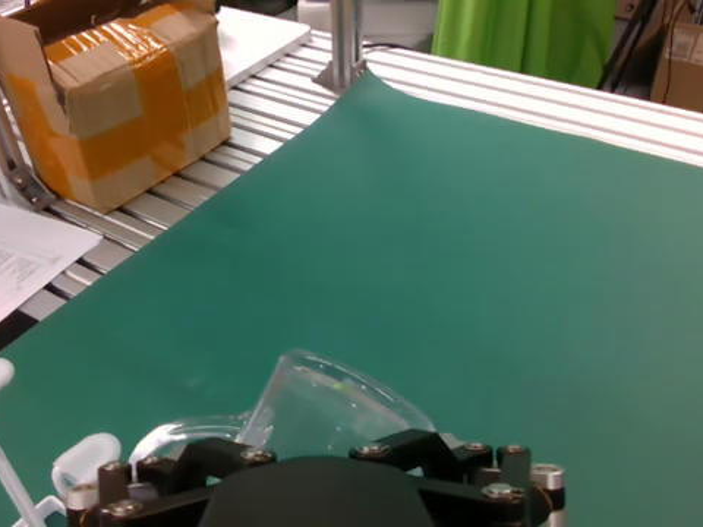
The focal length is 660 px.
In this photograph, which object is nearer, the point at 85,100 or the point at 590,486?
the point at 590,486

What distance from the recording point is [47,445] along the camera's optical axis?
1.506 feet

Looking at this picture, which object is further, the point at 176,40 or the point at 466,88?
the point at 466,88

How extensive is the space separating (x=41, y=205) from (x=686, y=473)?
0.63m

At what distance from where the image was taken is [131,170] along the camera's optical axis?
0.68m

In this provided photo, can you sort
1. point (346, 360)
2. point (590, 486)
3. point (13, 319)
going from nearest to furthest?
point (590, 486) → point (346, 360) → point (13, 319)

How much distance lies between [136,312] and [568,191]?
44.0 cm

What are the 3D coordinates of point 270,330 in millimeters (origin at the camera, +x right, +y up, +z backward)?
(-67, -55, -544)

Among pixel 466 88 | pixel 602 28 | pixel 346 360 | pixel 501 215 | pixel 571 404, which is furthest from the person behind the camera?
pixel 602 28

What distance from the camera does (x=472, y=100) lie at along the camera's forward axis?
0.83 metres

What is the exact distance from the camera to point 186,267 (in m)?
0.60

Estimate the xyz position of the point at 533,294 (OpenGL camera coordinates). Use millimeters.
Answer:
(155, -27, -574)

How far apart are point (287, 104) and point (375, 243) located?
309 millimetres

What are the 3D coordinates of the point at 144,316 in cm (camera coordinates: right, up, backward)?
(-17.7, -4.6, -55.7)

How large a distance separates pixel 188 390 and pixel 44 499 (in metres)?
0.12

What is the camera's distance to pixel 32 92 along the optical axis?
24.14 inches

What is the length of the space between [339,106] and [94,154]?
32.3 cm

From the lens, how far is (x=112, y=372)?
1.673ft

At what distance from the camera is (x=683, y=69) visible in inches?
97.67

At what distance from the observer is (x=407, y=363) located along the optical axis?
51.6 cm

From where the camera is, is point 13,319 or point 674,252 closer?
point 13,319

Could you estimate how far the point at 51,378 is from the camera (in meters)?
0.51

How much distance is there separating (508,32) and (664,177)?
3.284 ft
